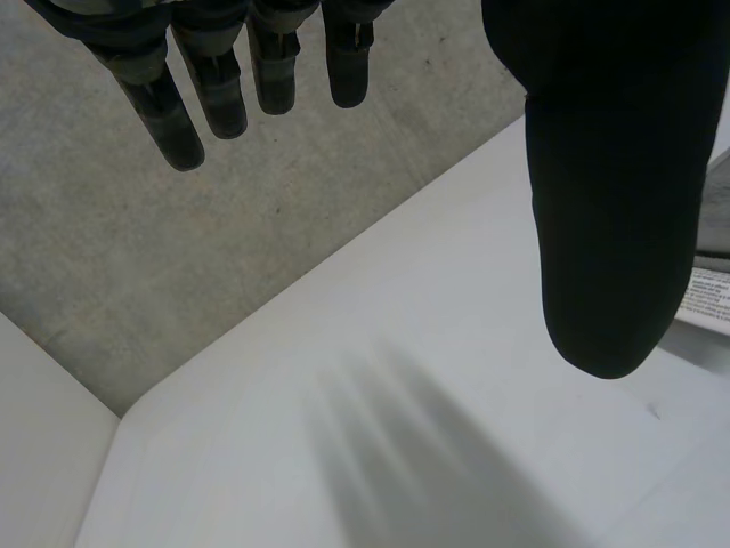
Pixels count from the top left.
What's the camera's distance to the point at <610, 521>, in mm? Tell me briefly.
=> The point at <610, 521> sits 179 mm from the camera.
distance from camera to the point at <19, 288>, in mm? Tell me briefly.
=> The camera is separated from the point at <19, 288> by 571 mm.
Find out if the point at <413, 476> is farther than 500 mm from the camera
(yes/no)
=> no
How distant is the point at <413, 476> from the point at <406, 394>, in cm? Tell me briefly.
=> Measured point to point, the point at <406, 394> and the point at <413, 476> are 7.1 cm apart.
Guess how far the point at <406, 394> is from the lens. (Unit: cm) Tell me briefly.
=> Along the camera's viewing axis, the point at <406, 394> is 32.1 cm out.
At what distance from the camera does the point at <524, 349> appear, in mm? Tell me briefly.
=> In this image, the depth of the point at <524, 349> is roughly 290 mm.
